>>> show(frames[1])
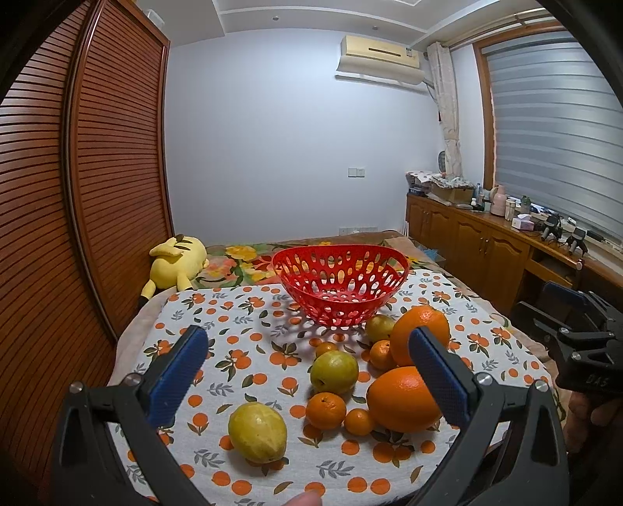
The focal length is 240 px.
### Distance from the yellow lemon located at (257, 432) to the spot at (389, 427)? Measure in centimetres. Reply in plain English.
Best guess: 13.7 cm.

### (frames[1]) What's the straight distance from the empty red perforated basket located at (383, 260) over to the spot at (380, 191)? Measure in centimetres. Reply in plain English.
202.8 cm or so.

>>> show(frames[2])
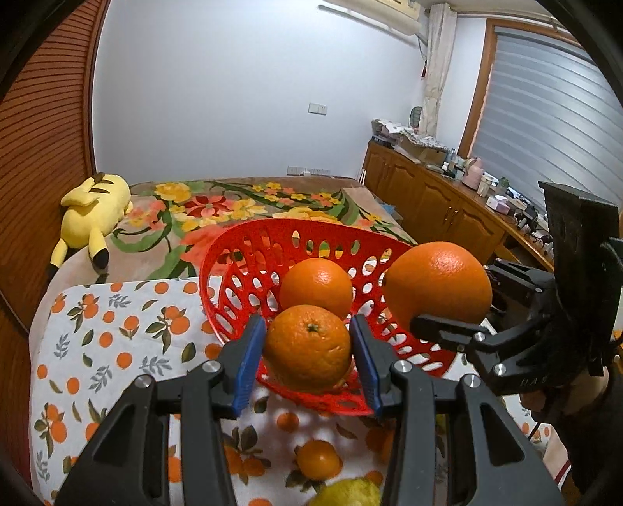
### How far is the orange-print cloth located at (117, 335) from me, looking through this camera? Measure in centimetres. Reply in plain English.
About 19.7 cm from the camera.

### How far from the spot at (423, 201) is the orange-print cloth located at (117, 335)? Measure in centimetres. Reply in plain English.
That's roughly 179.7 cm.

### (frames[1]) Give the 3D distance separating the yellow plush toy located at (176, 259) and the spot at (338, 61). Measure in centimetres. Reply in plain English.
222.9 cm or so.

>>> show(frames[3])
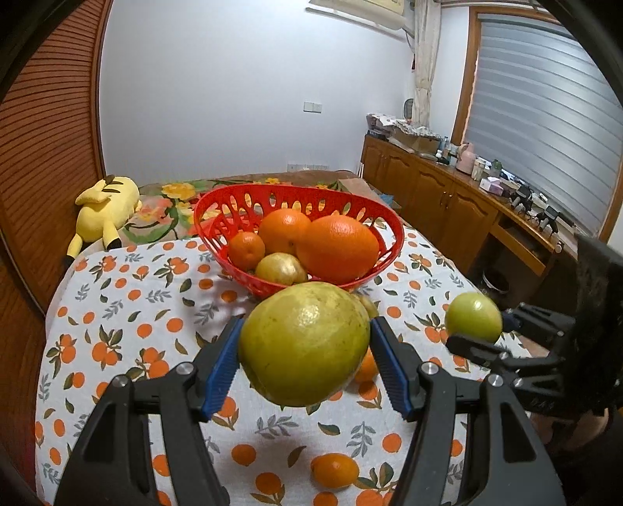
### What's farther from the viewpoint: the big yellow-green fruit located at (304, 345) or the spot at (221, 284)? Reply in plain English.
The spot at (221, 284) is deeper.

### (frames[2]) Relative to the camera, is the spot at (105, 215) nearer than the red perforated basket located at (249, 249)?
No.

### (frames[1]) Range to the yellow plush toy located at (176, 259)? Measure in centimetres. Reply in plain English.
93.8 cm from the camera.

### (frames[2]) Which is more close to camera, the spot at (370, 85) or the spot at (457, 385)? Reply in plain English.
Pretty sure it's the spot at (457, 385).

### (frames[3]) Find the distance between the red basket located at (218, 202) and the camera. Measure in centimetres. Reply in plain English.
Looks like 29.8 cm.

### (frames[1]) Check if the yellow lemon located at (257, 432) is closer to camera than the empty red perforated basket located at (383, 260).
Yes.

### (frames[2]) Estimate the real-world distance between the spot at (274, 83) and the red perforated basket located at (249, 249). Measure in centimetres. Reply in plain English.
I get 185.1 cm.

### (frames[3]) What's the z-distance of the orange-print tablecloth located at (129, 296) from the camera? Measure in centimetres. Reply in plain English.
25.1 cm or so.

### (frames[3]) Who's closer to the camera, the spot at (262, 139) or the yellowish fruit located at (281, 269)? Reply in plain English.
the yellowish fruit located at (281, 269)

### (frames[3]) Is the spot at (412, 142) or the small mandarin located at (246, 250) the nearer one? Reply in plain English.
The small mandarin located at (246, 250) is closest.

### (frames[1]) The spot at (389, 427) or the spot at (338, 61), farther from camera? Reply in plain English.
Looks like the spot at (338, 61).

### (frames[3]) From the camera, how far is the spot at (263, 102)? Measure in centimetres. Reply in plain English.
Looks like 166.2 cm.

